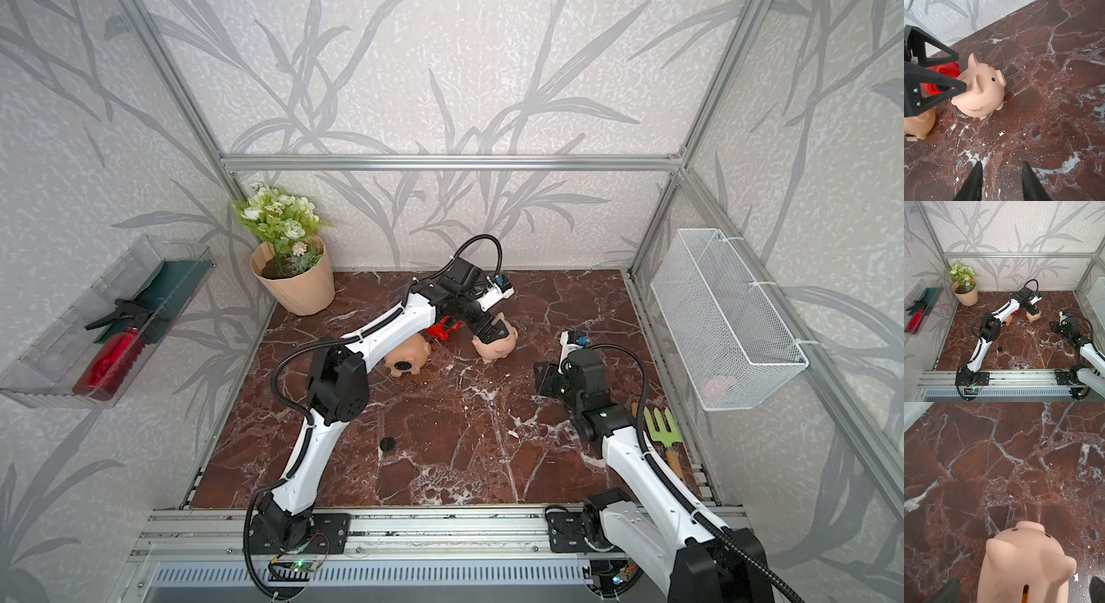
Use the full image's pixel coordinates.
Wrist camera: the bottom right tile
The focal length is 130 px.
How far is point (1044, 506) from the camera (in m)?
0.236
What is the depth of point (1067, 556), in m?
0.109
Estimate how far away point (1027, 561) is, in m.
0.114
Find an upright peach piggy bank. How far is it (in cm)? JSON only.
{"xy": [1024, 576], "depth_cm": 11.0}
